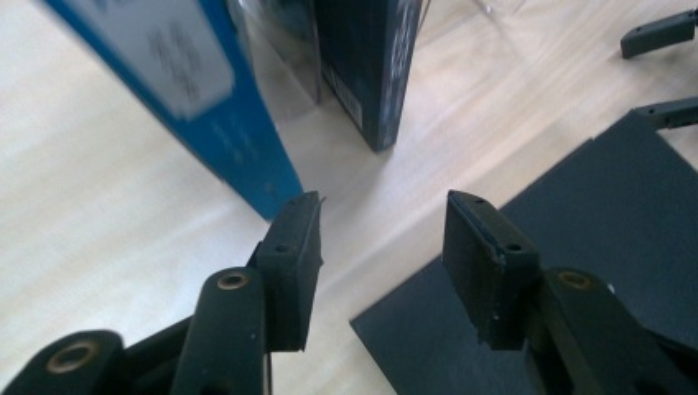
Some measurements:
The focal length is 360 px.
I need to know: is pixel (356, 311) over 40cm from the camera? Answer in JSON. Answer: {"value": false}
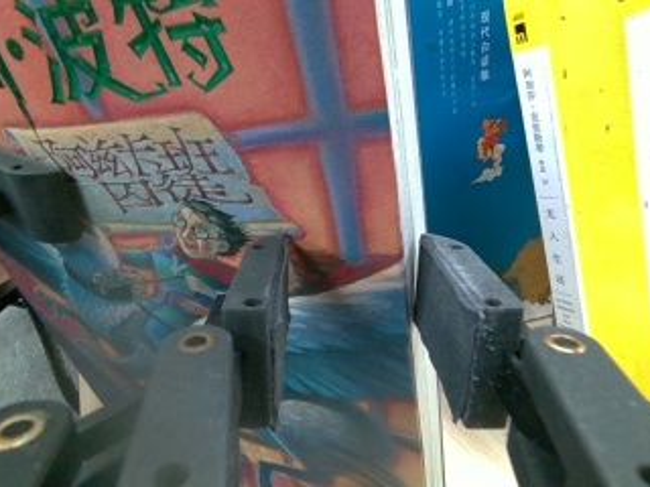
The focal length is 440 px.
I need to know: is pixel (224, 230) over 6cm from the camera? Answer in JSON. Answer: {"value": true}
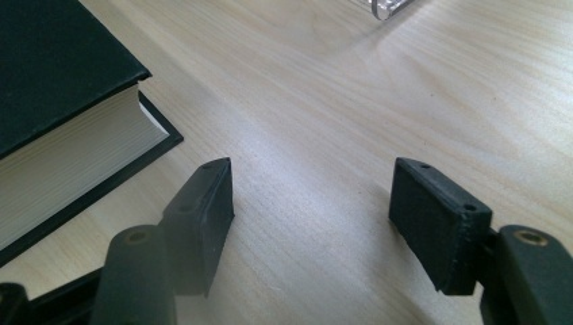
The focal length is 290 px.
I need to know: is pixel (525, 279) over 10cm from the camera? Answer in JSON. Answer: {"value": false}
